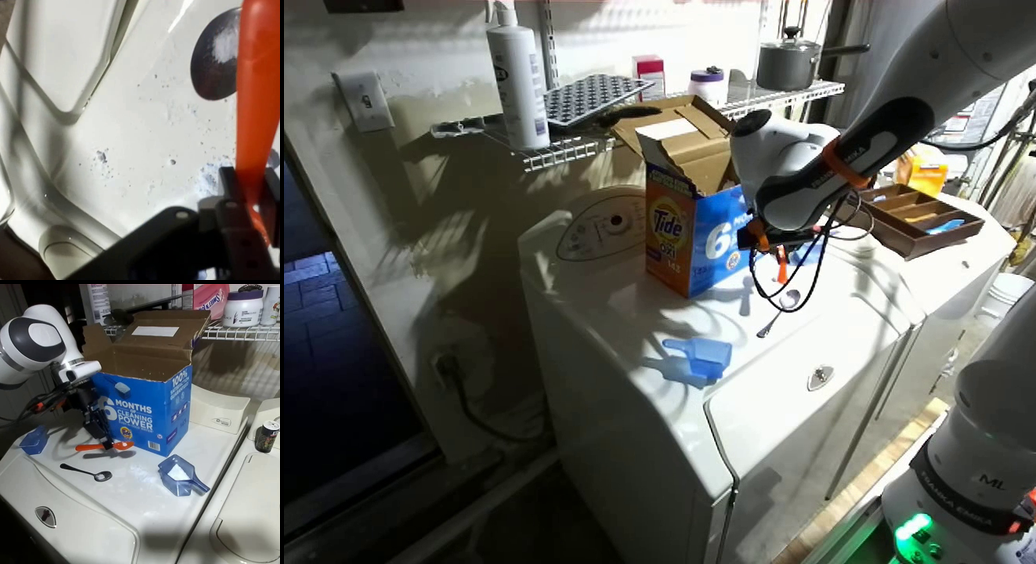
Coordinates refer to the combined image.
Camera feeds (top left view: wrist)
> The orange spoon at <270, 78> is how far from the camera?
4.0 in.
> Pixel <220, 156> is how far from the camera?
11.0 in.
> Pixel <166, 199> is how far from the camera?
13.5 in.
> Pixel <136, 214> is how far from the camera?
15.0 in.
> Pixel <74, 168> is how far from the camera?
14.7 in.
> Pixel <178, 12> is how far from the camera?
8.8 in.
